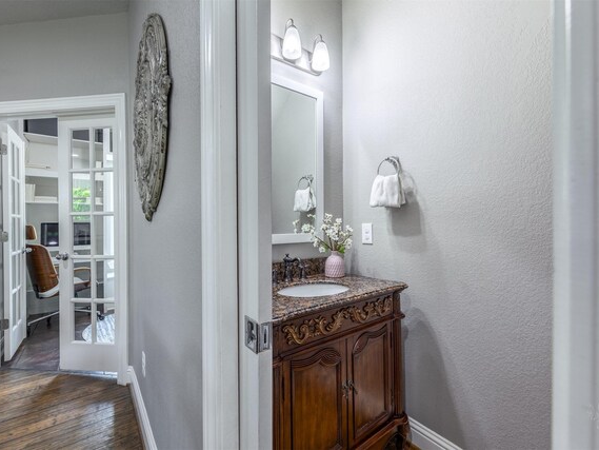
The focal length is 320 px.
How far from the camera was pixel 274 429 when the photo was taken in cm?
117

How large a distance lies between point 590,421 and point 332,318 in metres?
1.14

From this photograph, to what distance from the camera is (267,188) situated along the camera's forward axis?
0.79 metres

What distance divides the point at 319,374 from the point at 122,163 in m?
2.04

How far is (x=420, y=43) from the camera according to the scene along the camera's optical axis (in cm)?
174

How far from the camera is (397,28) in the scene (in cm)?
185

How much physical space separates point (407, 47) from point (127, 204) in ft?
7.08

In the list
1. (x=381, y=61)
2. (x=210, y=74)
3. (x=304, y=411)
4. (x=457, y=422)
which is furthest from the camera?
(x=381, y=61)

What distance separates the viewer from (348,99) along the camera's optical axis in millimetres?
2155

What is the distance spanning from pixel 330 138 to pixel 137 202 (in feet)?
4.34

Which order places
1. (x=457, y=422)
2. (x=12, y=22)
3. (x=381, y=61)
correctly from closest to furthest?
(x=457, y=422)
(x=381, y=61)
(x=12, y=22)

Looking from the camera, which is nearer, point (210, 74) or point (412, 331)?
point (210, 74)

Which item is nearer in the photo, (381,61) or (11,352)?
(381,61)

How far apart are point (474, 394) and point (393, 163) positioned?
4.18 feet

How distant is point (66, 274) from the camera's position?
102 inches

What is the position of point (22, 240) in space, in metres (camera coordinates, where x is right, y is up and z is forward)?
(-2.63, -0.15, 3.12)

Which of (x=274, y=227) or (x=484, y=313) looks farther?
(x=274, y=227)

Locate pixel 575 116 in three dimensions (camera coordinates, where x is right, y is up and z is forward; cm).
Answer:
(23, 9, 25)

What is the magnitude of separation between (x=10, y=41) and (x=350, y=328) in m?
3.21

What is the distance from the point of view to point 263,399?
79cm

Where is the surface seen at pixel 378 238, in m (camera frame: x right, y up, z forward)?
(0.50, -0.09, 1.97)

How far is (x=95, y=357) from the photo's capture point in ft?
8.48

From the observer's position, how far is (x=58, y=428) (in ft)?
6.30
